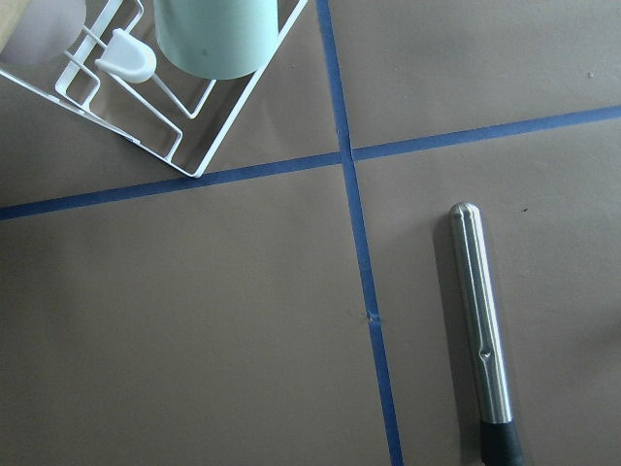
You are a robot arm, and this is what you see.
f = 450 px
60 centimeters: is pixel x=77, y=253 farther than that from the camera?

No.

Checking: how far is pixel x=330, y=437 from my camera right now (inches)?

It's roughly 14.6 inches from the lens.

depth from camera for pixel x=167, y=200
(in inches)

It's roughly 14.5 inches from the lens.

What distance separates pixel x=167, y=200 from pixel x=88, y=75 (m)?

The distance is about 0.119 meters.

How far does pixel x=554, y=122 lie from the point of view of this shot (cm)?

Roughly 36.6 centimeters.

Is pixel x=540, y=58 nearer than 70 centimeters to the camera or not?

Yes.

